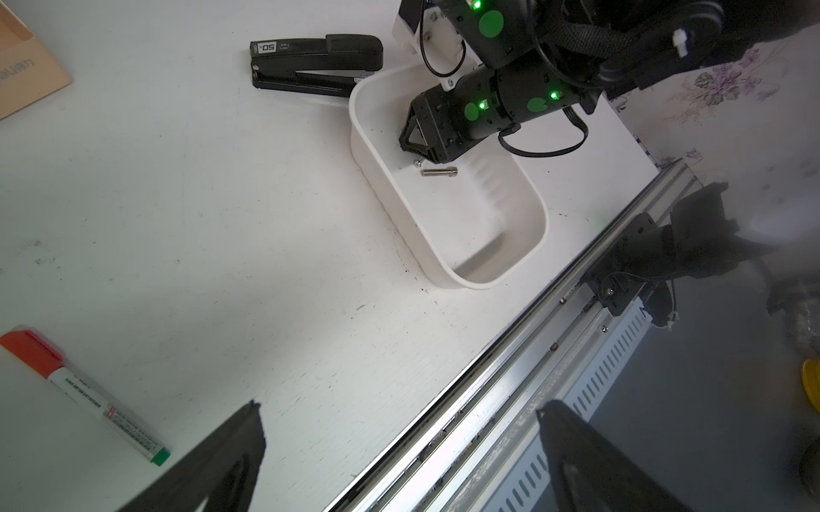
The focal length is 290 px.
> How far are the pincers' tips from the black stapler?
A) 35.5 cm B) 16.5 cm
A) 35.5 cm
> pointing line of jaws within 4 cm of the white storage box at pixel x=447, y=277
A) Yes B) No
B) No
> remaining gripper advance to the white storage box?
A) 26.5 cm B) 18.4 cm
B) 18.4 cm
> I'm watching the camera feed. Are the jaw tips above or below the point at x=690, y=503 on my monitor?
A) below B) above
B) above
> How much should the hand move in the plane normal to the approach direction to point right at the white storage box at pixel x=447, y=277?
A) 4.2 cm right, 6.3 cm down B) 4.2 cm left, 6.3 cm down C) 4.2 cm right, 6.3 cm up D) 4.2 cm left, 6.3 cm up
A) 4.2 cm right, 6.3 cm down
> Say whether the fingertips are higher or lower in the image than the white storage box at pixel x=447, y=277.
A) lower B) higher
A) lower
